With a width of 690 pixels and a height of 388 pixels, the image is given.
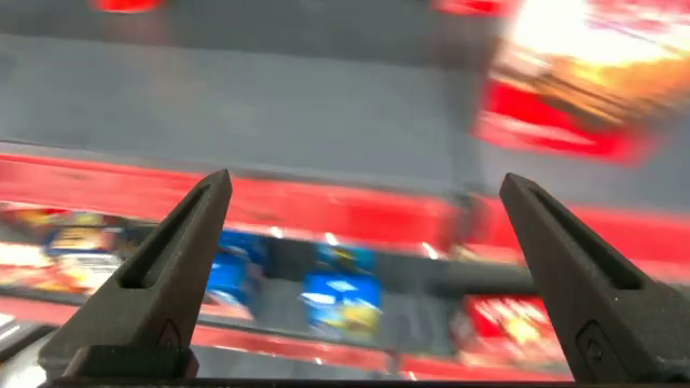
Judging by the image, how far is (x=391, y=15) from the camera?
1.200 feet

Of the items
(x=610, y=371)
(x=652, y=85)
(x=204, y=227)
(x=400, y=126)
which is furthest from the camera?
(x=400, y=126)

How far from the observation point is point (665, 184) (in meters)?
0.238

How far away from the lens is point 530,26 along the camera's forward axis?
191 millimetres

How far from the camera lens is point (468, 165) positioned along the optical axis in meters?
0.247

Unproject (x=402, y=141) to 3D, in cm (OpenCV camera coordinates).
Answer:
(4.3, -3.9, 26.1)

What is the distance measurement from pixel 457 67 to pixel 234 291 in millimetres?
372

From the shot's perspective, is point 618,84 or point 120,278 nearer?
point 120,278

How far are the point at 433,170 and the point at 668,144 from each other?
0.592ft

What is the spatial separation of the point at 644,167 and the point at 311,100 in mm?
249

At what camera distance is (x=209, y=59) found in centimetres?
31.9

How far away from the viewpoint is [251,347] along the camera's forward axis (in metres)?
0.567

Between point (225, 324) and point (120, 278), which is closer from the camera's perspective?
point (120, 278)

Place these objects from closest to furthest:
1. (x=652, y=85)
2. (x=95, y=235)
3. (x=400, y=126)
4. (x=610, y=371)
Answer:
(x=610, y=371) → (x=652, y=85) → (x=400, y=126) → (x=95, y=235)

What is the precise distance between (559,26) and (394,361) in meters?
0.535

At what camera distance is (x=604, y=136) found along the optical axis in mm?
232

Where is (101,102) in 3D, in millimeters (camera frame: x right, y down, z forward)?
(-192, -73, 278)

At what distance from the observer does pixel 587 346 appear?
81mm

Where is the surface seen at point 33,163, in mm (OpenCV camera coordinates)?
(-210, -21, 237)

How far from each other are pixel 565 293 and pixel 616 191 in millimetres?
193

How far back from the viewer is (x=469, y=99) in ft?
0.950

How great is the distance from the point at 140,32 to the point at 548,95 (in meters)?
0.363

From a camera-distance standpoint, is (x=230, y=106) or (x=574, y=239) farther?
(x=230, y=106)
